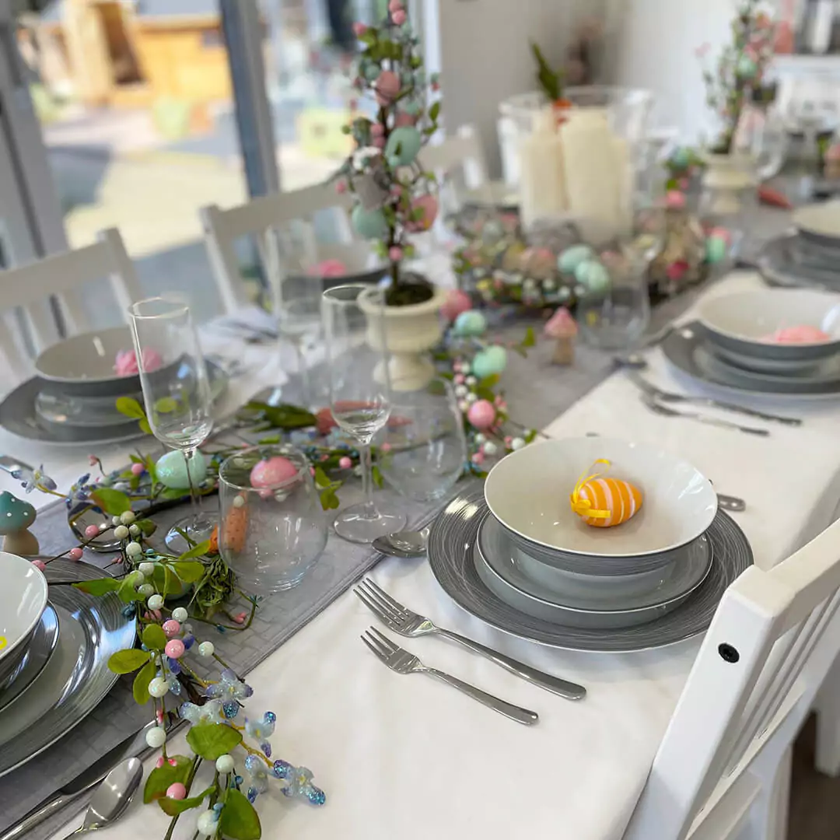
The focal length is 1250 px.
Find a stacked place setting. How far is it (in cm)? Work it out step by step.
Location: (589, 546)
Endpoints: (431, 541), (751, 554)
Size in the image = sqrt((751 - 431)**2 + (554 - 541)**2) = 320 px
Physical size ~ 25.7 cm
Depth = focal length * physical size / size in the image = 1250 * 25.7 / 320 = 100.4 cm
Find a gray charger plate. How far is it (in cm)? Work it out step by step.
Location: (575, 638)
Endpoints: (431, 568), (718, 600)
Size in the image = sqrt((718 - 431)**2 + (600 - 568)**2) = 289 px
Physical size ~ 22.4 cm
Depth = focal length * physical size / size in the image = 1250 * 22.4 / 289 = 96.9 cm
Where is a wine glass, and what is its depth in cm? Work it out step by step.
Location: (359, 395)
Endpoints: (352, 284), (369, 541)
Size in the image = sqrt((369 - 352)**2 + (541 - 284)**2) = 258 px
Physical size ~ 23.0 cm
Depth = focal length * physical size / size in the image = 1250 * 23.0 / 258 = 111.4 cm
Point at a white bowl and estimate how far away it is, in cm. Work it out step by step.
Location: (558, 474)
Endpoints: (484, 490), (715, 506)
Size in the image = sqrt((715 - 484)**2 + (506 - 490)**2) = 232 px
Physical size ~ 19.5 cm
Depth = focal length * physical size / size in the image = 1250 * 19.5 / 232 = 105.1 cm
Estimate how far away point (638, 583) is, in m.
0.957
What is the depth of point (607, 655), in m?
0.946
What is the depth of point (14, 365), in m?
1.465
